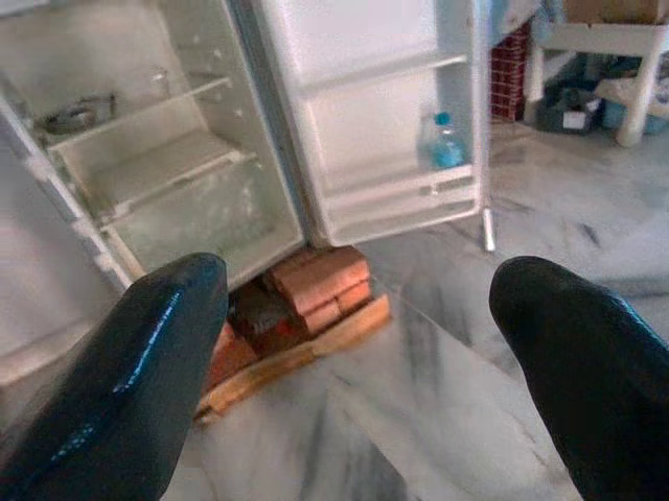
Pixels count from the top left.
Q1. Compute the depth of the surface at (267, 187) in camera coordinates.
A1. 106.2 centimetres

Q2. Need depth of the surface at (283, 113) from the camera.
A2. 80.0 centimetres

Q3. Pick the nearer of the surface at (546, 289) and the surface at (284, 162).
A3. the surface at (546, 289)

Q4. Does the gap between the lens and the surface at (425, 399) exceed 60 centimetres? Yes or no?
A4. yes

Q5. Let me know the depth of the surface at (545, 286).
A5. 8.4 centimetres

Q6. i need the depth for the surface at (423, 338)
A6. 106.8 centimetres

